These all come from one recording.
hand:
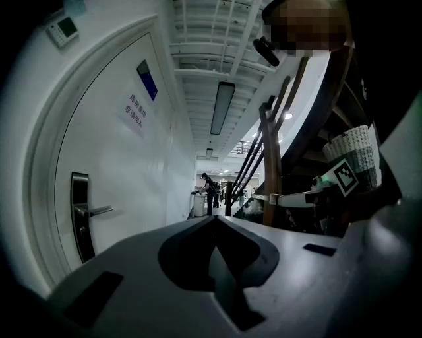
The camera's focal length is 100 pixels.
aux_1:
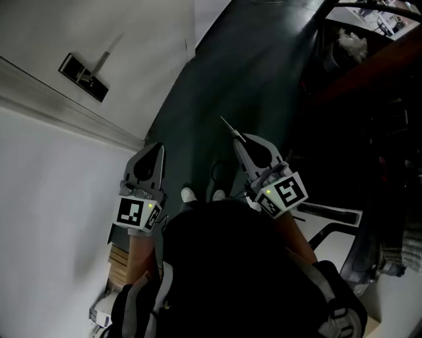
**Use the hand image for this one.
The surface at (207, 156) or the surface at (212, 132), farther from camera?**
the surface at (207, 156)

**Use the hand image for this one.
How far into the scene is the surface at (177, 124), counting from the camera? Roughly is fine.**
1.3 meters

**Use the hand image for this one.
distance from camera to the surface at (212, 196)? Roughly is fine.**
3.3 meters

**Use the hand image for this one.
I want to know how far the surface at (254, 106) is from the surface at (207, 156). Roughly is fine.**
2.4 meters

